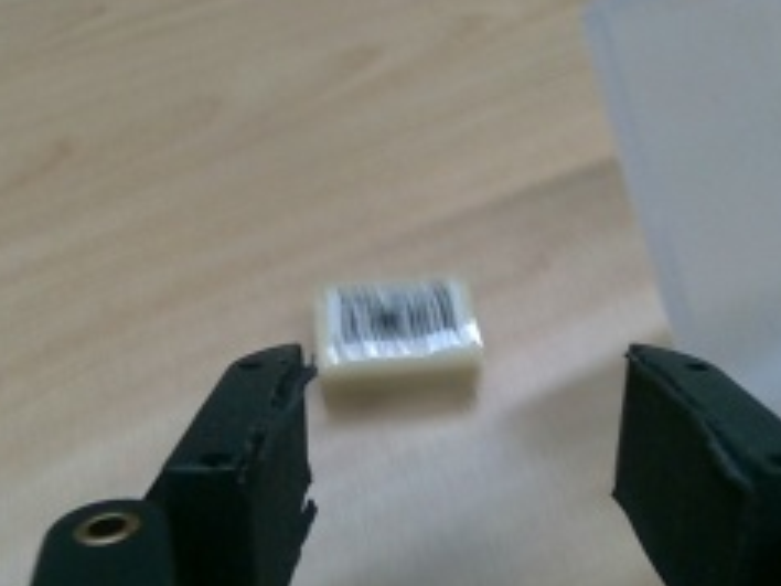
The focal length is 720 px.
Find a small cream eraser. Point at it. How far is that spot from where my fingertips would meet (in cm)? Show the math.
Where the fingertips would meet: at (459, 402), depth: about 11.2 cm
Small cream eraser: at (395, 326), depth: about 14.8 cm
Ahead = object depth - fingertip depth = 14.8 - 11.2 = 3.6 cm
Right of the fingertips: about -1.0 cm
Down from the fingertips: about -1.4 cm
Distance = sqrt(ahead^2 + right^2 + down^2) = sqrt(3.6^2 + (-1.0)^2 + (-1.4)^2) = 4.0 cm
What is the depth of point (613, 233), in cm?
17.3
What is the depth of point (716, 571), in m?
0.073
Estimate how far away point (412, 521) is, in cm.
13.4
